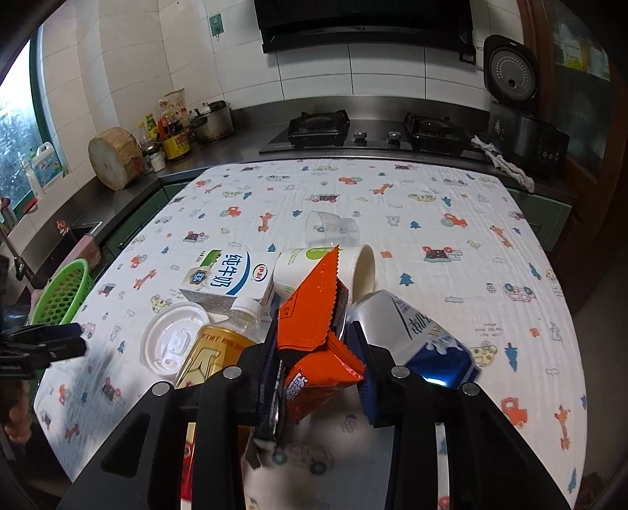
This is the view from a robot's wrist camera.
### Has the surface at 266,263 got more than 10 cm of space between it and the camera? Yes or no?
yes

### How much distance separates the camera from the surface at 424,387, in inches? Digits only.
2.6

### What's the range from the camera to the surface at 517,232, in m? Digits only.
0.288

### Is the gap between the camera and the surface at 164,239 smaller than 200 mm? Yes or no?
no

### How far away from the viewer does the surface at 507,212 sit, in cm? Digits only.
32.8

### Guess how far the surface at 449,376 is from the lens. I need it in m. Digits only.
0.126

